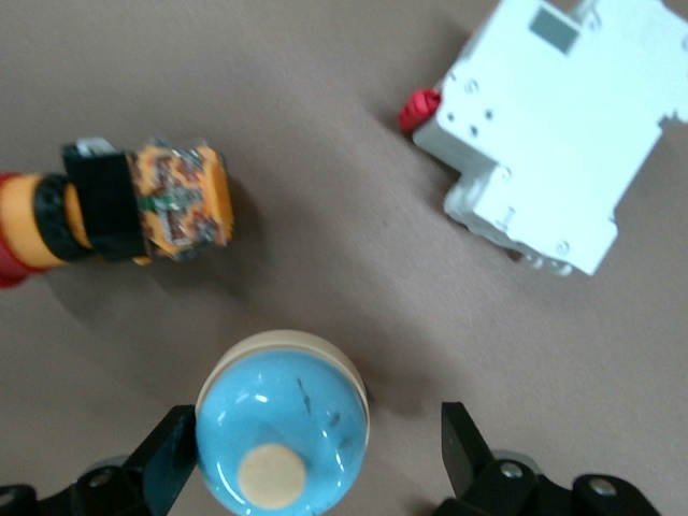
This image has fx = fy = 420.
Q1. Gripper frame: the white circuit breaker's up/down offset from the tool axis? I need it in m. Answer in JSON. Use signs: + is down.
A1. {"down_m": -0.110}

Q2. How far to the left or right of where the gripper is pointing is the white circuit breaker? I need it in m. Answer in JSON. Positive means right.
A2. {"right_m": 0.071}

